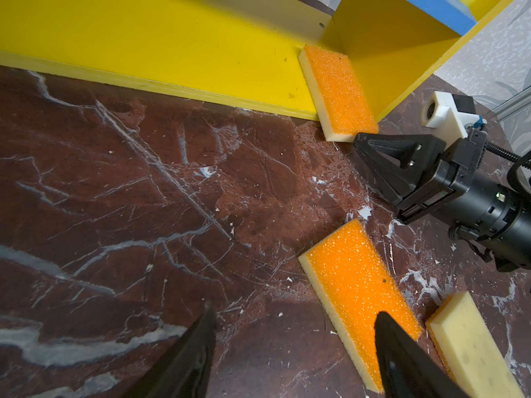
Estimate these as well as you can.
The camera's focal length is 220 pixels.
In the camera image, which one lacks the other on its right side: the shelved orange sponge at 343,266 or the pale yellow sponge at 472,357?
The pale yellow sponge
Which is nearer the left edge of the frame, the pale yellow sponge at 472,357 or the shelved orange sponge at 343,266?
The shelved orange sponge
